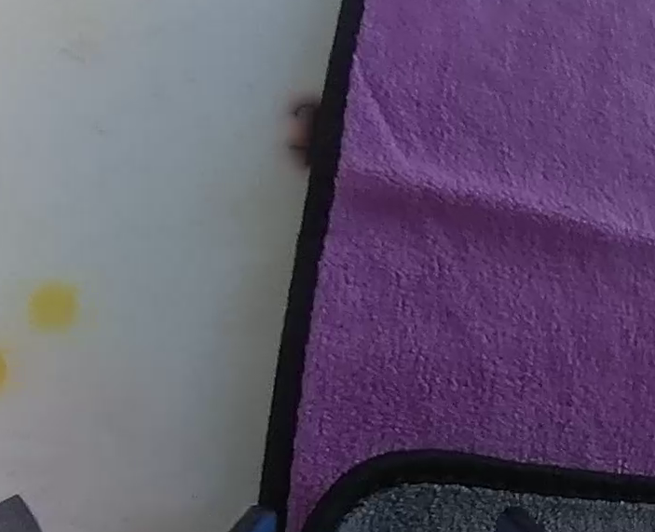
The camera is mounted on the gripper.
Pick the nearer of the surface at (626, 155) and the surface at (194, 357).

surface at (194, 357)

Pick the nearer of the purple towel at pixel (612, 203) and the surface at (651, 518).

surface at (651, 518)

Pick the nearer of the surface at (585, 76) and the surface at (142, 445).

surface at (142, 445)

